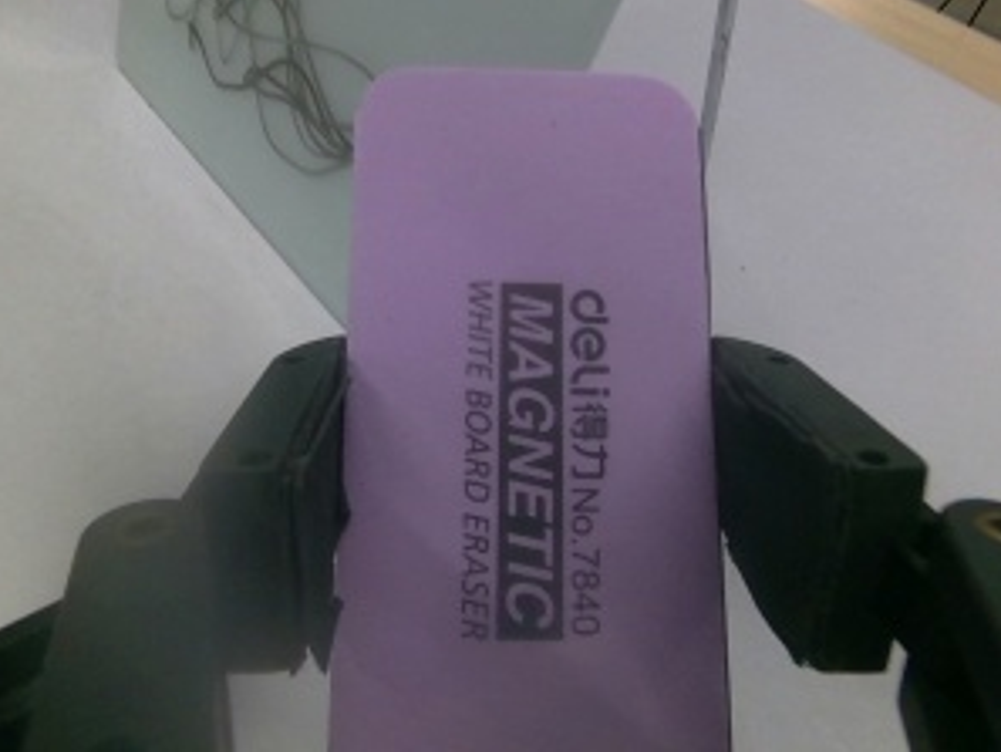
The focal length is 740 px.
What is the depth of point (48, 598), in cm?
17.4
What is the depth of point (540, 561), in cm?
7.8
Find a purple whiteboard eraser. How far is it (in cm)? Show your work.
Position in the image: (534, 622)
Endpoints: (348, 411), (709, 411)
Size in the image = 709 - 348 = 361 px
Real size ≈ 4.0 cm
Depth = focal length * real size / size in the image = 740 * 4.0 / 361 = 8.2 cm
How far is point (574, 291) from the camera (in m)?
0.083
